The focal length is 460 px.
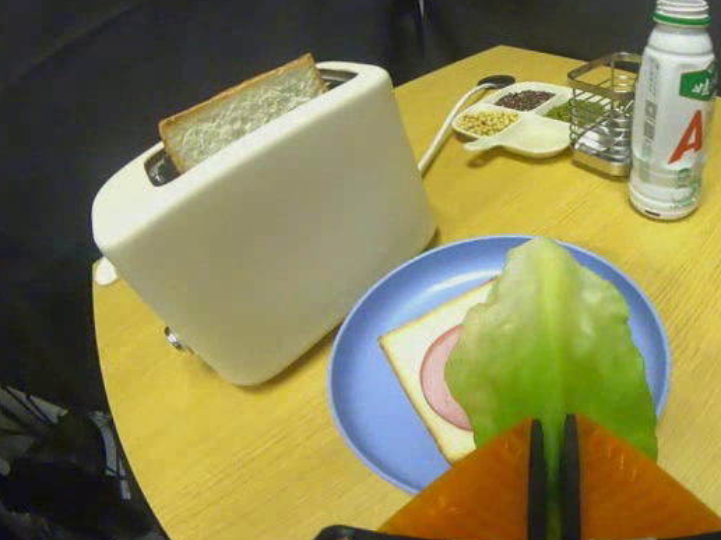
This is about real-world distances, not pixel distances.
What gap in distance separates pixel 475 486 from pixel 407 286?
23.0 centimetres

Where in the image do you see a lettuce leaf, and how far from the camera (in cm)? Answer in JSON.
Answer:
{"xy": [552, 343], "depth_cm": 13.7}

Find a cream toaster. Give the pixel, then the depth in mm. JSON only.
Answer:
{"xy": [264, 219], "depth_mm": 277}

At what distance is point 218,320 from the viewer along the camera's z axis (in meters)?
0.29

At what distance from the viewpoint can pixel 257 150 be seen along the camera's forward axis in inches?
9.96

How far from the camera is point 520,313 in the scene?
150 millimetres

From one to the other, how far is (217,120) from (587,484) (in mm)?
281

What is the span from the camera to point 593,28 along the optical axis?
553 mm

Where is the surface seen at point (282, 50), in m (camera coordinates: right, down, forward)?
(-0.205, -0.489, 0.842)

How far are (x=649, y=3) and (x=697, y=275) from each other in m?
0.50

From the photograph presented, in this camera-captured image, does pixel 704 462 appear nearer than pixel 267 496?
Yes

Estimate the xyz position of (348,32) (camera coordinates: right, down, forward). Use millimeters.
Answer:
(-76, -562, 867)

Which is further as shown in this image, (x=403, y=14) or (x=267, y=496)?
(x=403, y=14)

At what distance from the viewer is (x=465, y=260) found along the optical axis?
324 mm

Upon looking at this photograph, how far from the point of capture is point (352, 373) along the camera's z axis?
0.957ft

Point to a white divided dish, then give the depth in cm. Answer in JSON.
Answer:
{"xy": [517, 117], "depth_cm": 47.5}

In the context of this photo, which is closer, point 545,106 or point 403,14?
point 545,106

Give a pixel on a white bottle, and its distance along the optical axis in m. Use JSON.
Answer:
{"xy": [671, 115], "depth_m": 0.243}

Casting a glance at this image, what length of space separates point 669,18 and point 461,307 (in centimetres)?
26.5

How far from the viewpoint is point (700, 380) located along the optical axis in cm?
21.3

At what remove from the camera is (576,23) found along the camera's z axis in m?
0.57

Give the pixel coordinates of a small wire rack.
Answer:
(604, 110)

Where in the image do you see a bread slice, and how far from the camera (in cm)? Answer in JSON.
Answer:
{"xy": [412, 367], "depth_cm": 27.5}
